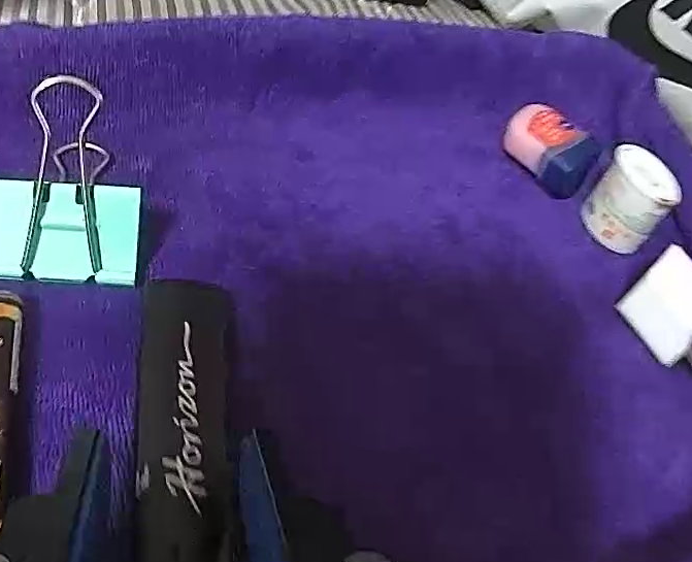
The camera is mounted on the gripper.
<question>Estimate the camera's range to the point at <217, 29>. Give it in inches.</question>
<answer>7.6 in</answer>
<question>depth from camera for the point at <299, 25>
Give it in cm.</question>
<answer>20.7 cm</answer>
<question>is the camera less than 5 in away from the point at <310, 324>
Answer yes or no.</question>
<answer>No</answer>
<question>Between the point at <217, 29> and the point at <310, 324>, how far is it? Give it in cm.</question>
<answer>10.1 cm</answer>
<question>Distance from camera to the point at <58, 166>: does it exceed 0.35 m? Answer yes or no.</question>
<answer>No</answer>
